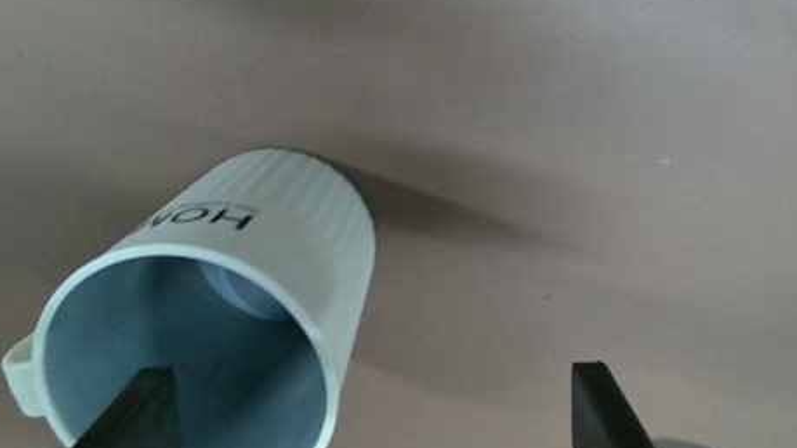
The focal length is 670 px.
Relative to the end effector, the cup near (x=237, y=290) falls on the left.
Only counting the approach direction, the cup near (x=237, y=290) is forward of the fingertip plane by 10 cm.
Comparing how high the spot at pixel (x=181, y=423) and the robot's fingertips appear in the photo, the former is lower.
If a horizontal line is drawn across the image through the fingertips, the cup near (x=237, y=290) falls above it.
